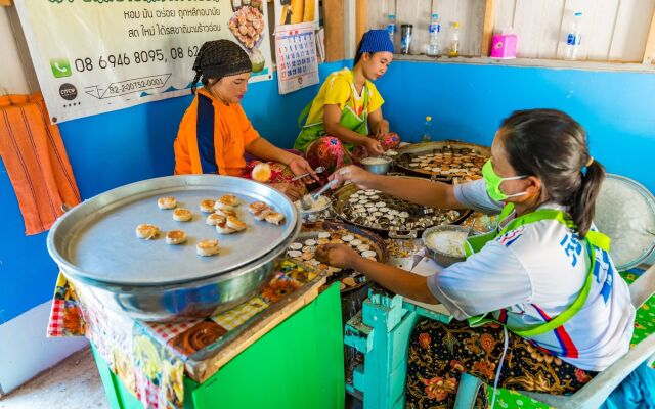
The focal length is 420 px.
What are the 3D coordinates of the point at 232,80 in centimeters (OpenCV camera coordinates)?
(-60, -79, 266)

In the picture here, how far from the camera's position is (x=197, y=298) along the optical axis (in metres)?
1.08

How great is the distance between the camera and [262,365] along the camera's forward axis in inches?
53.6

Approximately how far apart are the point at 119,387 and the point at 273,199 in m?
0.94

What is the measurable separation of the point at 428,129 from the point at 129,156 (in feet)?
9.82

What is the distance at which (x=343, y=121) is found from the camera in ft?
12.2

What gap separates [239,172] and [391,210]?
114cm

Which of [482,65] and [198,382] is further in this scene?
[482,65]

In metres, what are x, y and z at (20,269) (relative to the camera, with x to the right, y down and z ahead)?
(-1.78, 0.38, 2.44)

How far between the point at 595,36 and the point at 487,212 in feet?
8.13

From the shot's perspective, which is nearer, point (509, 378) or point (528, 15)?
point (509, 378)

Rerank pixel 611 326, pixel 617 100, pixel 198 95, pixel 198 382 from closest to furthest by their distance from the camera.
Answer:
pixel 198 382
pixel 611 326
pixel 198 95
pixel 617 100

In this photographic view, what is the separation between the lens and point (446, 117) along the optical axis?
4.34 meters

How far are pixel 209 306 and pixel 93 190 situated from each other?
1.94 meters

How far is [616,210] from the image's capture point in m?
2.57

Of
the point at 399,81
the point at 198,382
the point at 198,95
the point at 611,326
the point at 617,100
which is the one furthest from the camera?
the point at 399,81

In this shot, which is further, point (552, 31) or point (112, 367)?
point (552, 31)

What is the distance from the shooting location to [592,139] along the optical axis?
358 centimetres

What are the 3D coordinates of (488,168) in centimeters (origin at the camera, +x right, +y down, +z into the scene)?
(59, -13, 154)

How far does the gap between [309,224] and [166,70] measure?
150cm

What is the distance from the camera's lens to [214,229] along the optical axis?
1.44 meters

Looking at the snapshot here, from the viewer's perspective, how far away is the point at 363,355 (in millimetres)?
2072

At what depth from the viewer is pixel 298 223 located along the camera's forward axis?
4.34 ft
